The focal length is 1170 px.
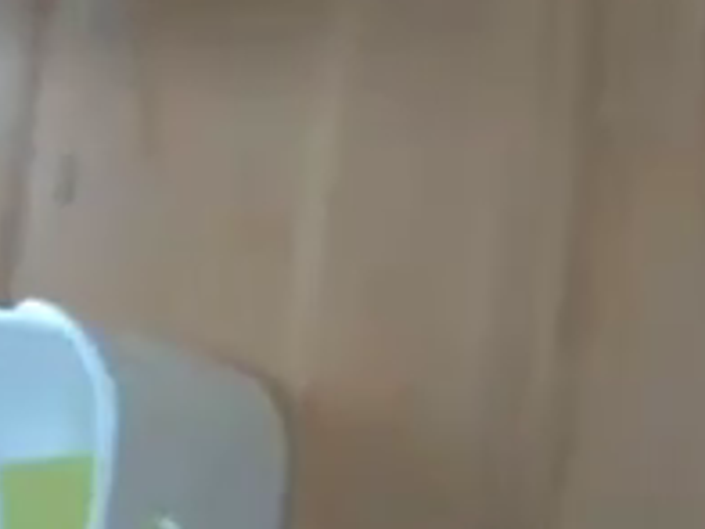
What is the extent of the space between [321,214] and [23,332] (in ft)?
0.288

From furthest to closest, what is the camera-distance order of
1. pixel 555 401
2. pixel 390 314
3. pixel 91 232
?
pixel 91 232
pixel 390 314
pixel 555 401

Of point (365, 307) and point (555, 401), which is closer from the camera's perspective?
point (555, 401)

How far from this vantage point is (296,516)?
301 mm

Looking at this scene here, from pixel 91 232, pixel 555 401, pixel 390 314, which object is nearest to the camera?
pixel 555 401

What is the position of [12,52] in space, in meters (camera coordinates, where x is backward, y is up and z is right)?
(-0.358, 0.056, -0.088)

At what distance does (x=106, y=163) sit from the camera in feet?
1.116

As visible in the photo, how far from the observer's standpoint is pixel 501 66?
0.296 m

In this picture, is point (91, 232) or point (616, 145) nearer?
point (616, 145)

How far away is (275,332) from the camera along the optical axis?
12.26 inches

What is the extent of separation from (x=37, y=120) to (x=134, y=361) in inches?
4.85

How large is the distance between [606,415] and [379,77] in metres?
0.104

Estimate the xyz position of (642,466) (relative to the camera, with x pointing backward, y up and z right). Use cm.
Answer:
(-26.4, -4.7, 6.6)

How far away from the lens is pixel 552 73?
11.42 inches

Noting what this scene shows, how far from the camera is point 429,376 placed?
29.1 cm

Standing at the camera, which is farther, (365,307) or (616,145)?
(365,307)

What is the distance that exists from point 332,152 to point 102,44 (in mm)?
74

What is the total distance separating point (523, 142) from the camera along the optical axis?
29.1 cm

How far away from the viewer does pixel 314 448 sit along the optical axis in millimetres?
301

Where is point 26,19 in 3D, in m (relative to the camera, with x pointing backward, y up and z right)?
(-0.358, 0.064, -0.084)

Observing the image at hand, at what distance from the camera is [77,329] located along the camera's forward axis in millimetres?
235

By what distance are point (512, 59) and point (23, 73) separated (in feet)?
0.454
